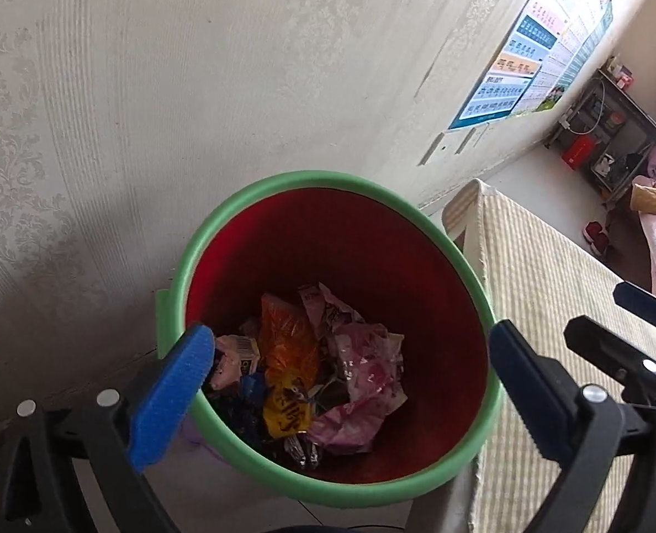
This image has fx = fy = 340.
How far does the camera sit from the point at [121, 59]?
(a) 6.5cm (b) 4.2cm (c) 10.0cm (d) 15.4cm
d
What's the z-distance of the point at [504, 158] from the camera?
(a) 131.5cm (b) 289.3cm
a
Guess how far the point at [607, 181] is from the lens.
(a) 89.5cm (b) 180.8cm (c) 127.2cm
b
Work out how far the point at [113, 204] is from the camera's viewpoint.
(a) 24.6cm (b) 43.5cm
a
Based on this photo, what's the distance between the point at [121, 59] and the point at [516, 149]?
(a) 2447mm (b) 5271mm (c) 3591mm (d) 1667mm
d
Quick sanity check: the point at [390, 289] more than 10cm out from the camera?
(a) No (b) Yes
b
